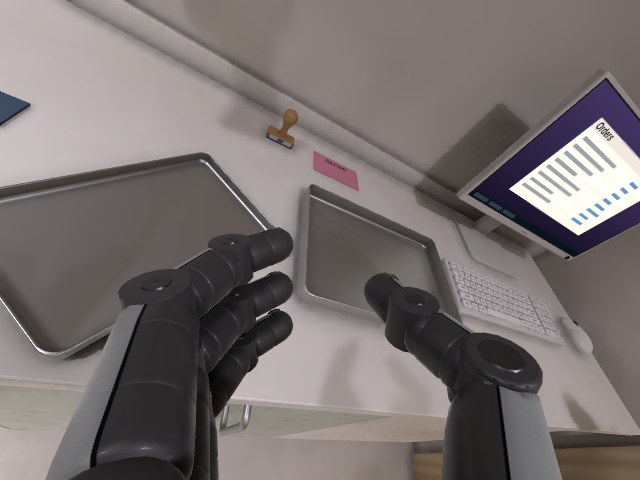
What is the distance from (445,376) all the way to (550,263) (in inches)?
52.72

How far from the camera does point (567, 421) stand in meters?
0.559

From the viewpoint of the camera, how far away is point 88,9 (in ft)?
1.653

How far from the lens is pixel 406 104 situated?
2.149 feet

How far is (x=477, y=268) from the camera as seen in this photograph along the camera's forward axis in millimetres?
750

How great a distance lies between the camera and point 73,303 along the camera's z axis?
9.95 inches

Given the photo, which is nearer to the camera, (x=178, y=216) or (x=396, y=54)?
(x=178, y=216)

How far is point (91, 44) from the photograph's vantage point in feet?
1.520

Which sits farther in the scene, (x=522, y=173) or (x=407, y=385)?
(x=522, y=173)

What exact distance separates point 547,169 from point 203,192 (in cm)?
72.5

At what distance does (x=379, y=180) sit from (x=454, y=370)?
27.59 inches

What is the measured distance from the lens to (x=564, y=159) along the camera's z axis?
1.939ft

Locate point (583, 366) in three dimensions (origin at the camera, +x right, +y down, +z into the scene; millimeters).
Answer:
(731, 351, 745)

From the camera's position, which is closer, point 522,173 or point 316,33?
point 316,33

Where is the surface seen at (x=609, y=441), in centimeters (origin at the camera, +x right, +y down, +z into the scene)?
(87.1, 60.6, 80.9)

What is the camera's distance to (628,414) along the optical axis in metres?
0.721

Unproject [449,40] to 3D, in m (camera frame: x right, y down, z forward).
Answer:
(0.268, -0.413, 0.556)

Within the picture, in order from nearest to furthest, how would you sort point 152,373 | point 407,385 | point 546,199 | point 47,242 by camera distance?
point 152,373, point 47,242, point 407,385, point 546,199

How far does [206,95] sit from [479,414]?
65.2cm

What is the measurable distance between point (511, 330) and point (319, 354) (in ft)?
1.826

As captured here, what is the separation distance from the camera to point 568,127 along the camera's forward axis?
21.15 inches

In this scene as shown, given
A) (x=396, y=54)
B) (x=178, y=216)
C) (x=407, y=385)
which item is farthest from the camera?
(x=396, y=54)

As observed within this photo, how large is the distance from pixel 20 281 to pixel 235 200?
25.1 centimetres
